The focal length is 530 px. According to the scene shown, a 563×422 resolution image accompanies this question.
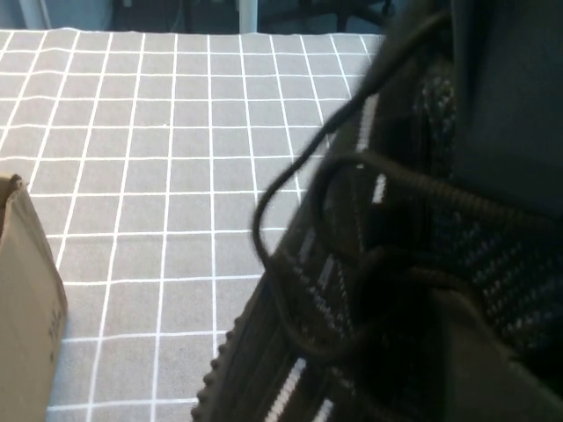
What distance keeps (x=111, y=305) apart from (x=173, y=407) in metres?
0.09

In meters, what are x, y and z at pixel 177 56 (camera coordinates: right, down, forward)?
(-0.118, -0.195, 0.628)

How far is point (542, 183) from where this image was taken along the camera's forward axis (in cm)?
9.0

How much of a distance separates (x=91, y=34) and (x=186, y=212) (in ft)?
1.07

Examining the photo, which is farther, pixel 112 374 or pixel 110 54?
pixel 110 54

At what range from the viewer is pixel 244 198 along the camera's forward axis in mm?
472

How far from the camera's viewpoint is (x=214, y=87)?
0.59 metres

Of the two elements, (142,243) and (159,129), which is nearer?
(142,243)

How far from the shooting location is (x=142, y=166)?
492 millimetres

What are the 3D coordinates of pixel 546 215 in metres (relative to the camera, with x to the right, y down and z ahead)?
(0.045, -0.001, 0.090)

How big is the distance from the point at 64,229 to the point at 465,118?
1.291 feet

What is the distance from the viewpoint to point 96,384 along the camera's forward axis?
0.35 metres

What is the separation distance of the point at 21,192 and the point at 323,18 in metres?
2.00

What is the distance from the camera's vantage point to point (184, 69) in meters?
0.61

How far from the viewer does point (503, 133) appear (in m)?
0.10

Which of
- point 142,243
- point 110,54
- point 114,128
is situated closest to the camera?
point 142,243

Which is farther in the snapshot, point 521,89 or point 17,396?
point 17,396

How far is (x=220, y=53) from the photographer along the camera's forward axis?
2.100 ft

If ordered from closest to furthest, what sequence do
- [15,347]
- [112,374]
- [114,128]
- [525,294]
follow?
[525,294] → [15,347] → [112,374] → [114,128]

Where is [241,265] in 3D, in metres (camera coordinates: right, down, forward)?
(-0.029, 0.033, 0.420)

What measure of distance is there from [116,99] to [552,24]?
0.53m

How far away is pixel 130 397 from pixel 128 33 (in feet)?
1.55

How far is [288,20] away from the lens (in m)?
2.03
